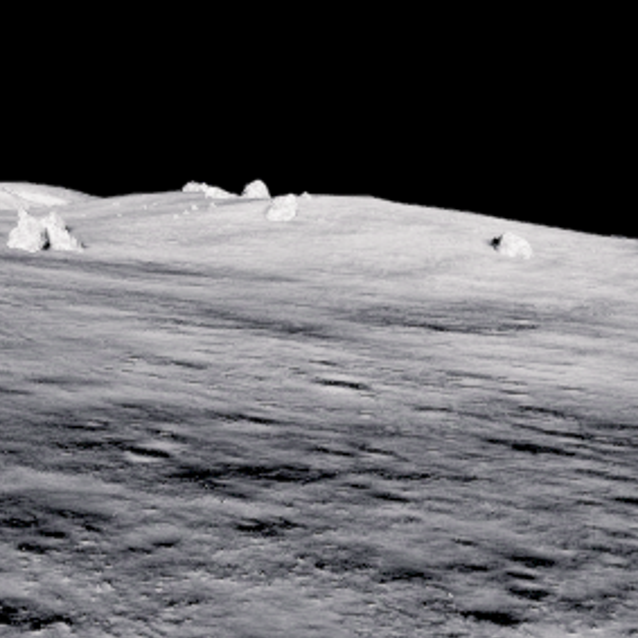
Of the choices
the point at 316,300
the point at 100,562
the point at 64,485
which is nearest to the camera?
the point at 100,562

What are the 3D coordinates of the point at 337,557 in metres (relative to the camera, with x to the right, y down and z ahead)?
(0.18, 2.87, 9.97)

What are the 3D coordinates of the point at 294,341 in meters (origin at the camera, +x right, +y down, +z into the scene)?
(-1.01, 0.65, 28.09)

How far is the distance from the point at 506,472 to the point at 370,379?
8.18 metres

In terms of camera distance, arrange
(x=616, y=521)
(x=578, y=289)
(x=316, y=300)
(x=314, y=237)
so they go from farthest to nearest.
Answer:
(x=314, y=237) → (x=578, y=289) → (x=316, y=300) → (x=616, y=521)

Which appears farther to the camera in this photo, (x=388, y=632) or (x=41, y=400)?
(x=41, y=400)

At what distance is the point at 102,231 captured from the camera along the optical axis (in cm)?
7251

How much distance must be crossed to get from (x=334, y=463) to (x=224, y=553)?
457cm

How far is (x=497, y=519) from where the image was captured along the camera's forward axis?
478 inches

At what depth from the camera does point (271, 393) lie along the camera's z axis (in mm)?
19274

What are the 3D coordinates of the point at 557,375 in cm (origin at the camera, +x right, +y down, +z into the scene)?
(852, 175, 2760)

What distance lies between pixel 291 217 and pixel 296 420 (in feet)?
203

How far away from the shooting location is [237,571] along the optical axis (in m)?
9.21

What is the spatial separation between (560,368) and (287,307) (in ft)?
47.9

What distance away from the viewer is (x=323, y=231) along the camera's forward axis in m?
73.6

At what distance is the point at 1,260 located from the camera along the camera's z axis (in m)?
46.9

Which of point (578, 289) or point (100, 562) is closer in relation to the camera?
point (100, 562)

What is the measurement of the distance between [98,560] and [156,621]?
4.78ft

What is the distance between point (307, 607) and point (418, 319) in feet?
104

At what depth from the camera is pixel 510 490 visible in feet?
45.0

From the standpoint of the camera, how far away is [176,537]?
9.90 meters

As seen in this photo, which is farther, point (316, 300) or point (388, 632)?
point (316, 300)

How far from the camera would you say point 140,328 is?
89.2 feet
